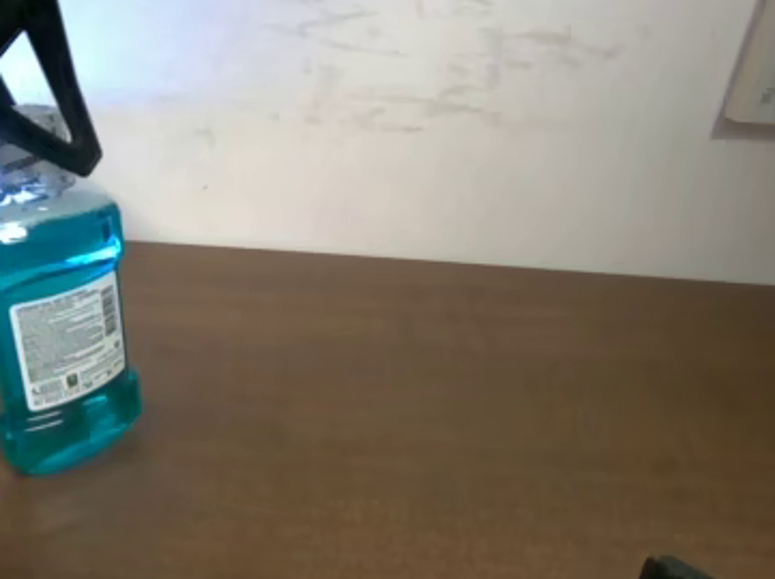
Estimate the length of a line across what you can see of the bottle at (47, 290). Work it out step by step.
True span ≈ 14.4 cm
Opposite edges: (35, 179), (68, 467)
Span in pixels = √((68 − 35)² + (467 − 179)²) = 290 px
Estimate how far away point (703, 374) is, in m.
0.49
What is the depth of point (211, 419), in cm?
40.7
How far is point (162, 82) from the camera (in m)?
0.57
